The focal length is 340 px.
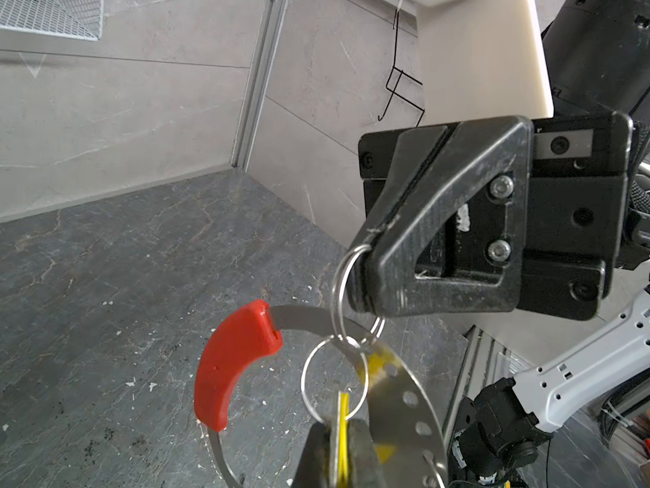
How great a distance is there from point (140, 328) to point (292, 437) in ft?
0.833

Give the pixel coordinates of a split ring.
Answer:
(339, 281)

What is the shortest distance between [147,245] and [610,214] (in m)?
0.642

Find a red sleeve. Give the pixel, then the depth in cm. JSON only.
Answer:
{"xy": [229, 370], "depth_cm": 10.9}

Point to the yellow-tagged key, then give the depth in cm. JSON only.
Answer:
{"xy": [340, 423], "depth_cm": 8.8}

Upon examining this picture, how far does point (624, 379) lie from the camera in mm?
373

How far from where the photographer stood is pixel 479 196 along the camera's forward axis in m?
0.117

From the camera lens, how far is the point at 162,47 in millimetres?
634

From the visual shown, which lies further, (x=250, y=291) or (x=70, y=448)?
(x=250, y=291)

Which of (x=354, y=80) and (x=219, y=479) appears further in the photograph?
(x=354, y=80)

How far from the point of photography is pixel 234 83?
2.669ft

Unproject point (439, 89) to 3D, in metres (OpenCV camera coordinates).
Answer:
(0.049, -0.061, 0.143)

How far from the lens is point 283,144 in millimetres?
900

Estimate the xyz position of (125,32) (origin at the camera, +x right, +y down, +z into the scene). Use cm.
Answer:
(-32.2, -31.9, 57.2)

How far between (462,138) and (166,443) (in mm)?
437

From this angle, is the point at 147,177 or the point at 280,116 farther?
the point at 280,116

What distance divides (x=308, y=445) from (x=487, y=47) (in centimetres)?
13.8

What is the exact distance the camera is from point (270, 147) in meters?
0.923

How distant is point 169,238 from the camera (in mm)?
640

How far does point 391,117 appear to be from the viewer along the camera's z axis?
73.4 cm
